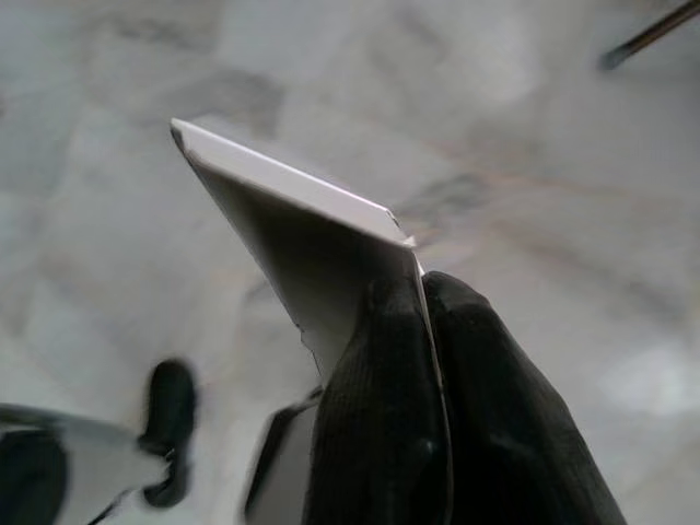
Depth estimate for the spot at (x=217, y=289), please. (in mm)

Its depth is about 634mm.

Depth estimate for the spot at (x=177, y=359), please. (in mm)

Its depth is about 625mm.

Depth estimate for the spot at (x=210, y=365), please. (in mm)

Its depth is about 623mm.

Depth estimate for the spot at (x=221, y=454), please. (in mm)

Its depth is about 609mm.

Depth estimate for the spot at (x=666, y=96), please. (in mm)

Its depth is about 820mm.

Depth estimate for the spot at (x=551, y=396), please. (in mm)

Its depth is about 64mm.

